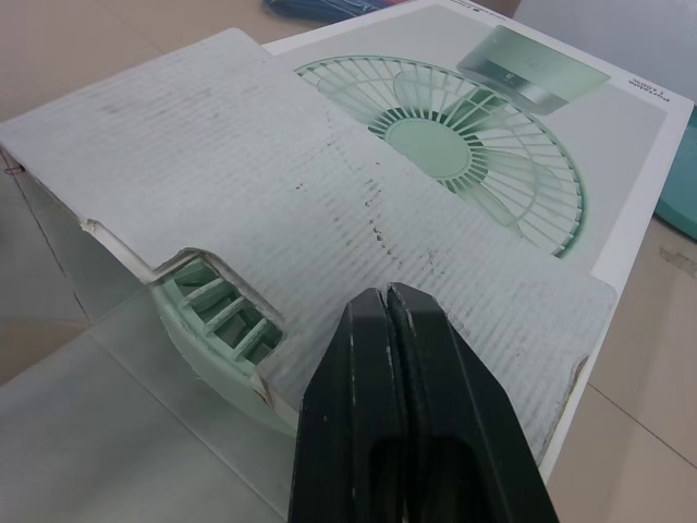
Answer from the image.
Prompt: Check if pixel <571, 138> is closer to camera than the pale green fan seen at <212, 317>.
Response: No.

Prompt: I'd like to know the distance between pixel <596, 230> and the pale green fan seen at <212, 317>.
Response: 4.6 in.

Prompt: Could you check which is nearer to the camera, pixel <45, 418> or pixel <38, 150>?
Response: Pixel <38, 150>.

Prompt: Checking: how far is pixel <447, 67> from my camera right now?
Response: 7.1 in.

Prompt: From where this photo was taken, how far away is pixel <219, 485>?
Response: 5.8 in.

